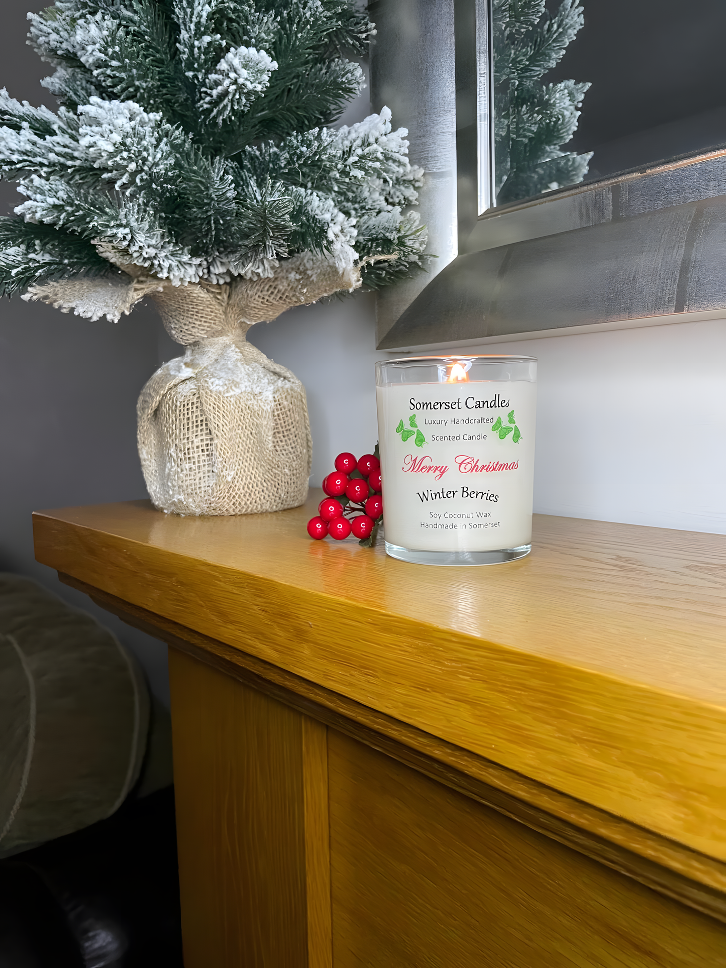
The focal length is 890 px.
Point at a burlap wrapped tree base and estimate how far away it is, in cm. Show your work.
Location: (218, 386)
Edges: (189, 285), (252, 511)
Apparent size = sqrt((252 - 189)**2 + (511 - 285)**2) = 235 px
Actual size ~ 14.3 cm
Depth = focal length * actual size / apparent size = 890 * 14.3 / 235 = 54.2 cm
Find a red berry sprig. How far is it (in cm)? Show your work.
Location: (350, 501)
Edges: (337, 540), (377, 443)
Apparent size = sqrt((377 - 337)**2 + (540 - 443)**2) = 105 px
Actual size ~ 5.3 cm
Depth = focal length * actual size / apparent size = 890 * 5.3 / 105 = 44.9 cm
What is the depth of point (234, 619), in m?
0.39
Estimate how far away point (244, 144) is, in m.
0.54
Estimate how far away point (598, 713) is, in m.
0.26
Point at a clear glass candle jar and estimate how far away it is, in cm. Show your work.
Location: (457, 457)
Edges: (455, 356), (457, 563)
Apparent size = sqrt((457 - 455)**2 + (563 - 356)**2) = 207 px
Actual size ~ 8.6 cm
Depth = focal length * actual size / apparent size = 890 * 8.6 / 207 = 37.0 cm
